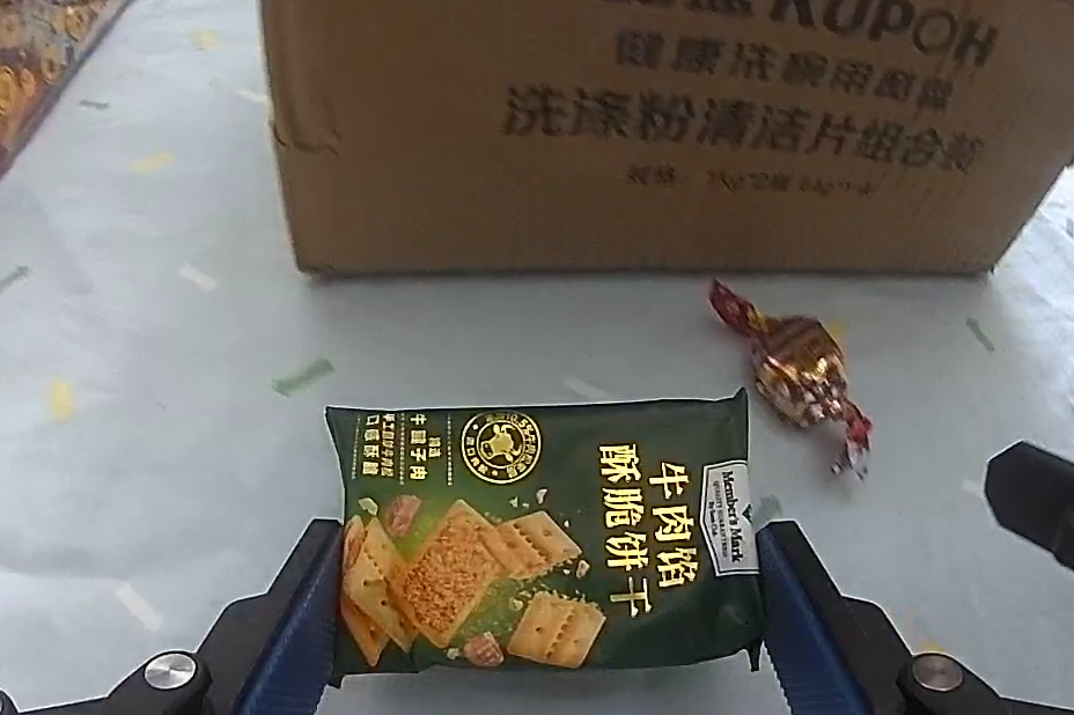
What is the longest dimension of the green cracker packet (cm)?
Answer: 6.8
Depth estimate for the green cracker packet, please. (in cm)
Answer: 11.4
